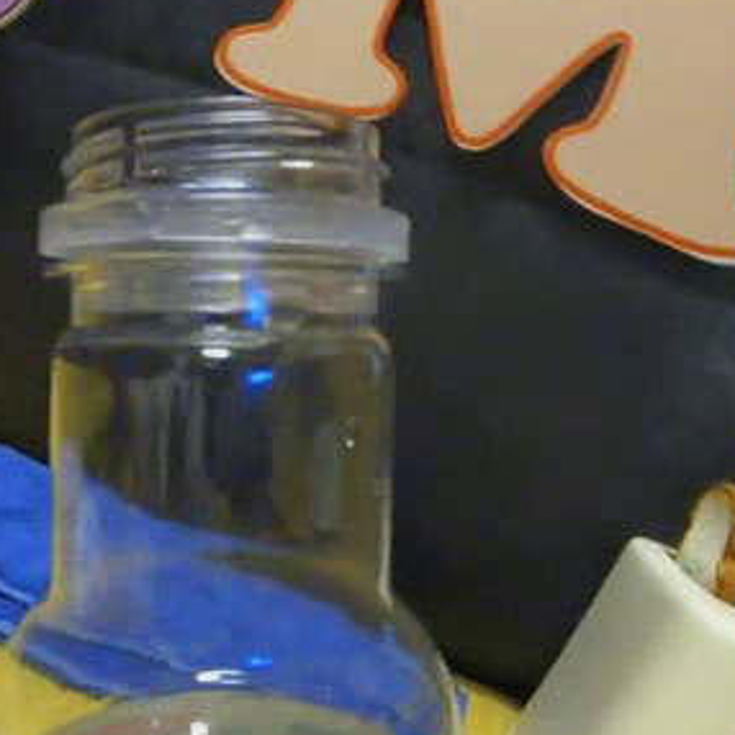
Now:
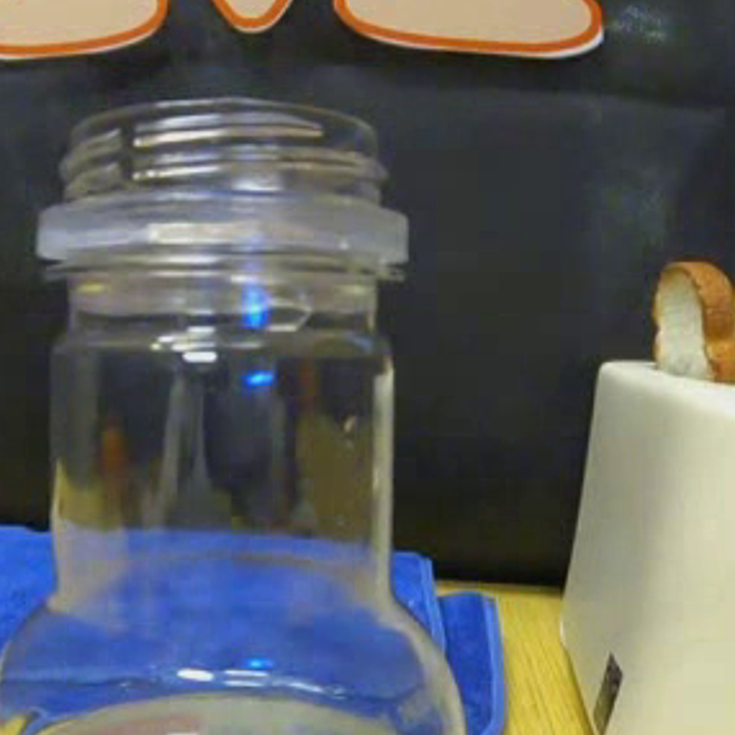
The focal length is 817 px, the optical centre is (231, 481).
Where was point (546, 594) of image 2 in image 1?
[509, 704]
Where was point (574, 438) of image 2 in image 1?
[584, 592]
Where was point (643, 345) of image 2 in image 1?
[673, 535]
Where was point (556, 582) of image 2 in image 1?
[521, 696]
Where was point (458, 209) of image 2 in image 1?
[564, 366]
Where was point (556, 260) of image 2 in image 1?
[636, 433]
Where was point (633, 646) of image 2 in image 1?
out of view
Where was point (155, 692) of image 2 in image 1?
moved
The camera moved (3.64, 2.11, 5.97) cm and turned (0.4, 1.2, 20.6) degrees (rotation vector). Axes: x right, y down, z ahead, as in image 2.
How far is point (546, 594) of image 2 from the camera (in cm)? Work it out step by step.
In image 1: (509, 704)
Lens distortion: too large to triangulate
Depth by eye ≈ 45.9 cm
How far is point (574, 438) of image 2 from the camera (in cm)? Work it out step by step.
In image 1: (584, 592)
Lens distortion: too large to triangulate
Depth by eye ≈ 43.2 cm
